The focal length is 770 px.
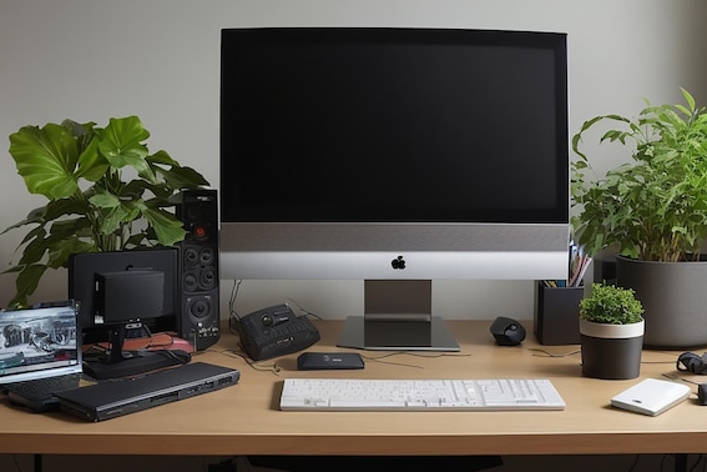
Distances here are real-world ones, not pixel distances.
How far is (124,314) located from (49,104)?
2.46 ft

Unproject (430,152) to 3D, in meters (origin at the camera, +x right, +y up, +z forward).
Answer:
(0.16, 0.17, 1.60)

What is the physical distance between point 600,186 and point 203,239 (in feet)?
2.90

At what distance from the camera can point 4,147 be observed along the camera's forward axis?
1928mm

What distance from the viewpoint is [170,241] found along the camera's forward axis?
1520 millimetres

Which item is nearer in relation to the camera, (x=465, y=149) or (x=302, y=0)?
(x=465, y=149)

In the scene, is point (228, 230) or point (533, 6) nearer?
point (228, 230)

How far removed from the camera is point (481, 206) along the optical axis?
161 centimetres

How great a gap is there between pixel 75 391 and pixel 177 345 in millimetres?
325

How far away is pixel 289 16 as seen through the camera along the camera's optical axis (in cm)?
191

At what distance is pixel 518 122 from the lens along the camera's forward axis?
63.2 inches

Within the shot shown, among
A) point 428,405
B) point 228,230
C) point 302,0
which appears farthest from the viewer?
point 302,0

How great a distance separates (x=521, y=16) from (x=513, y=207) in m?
0.59

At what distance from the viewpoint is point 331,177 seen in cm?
160

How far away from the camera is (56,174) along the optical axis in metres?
1.49

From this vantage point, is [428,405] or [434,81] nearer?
[428,405]

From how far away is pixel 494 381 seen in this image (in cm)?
132

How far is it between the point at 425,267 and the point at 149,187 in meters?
0.61

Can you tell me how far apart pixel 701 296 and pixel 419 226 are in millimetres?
600

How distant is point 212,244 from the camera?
5.40 ft

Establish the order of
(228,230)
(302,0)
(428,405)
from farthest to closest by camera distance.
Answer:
1. (302,0)
2. (228,230)
3. (428,405)

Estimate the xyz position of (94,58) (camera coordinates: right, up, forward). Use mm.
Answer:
(-642, 440, 1918)

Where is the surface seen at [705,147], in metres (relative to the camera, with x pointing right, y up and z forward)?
(0.71, 0.18, 1.54)
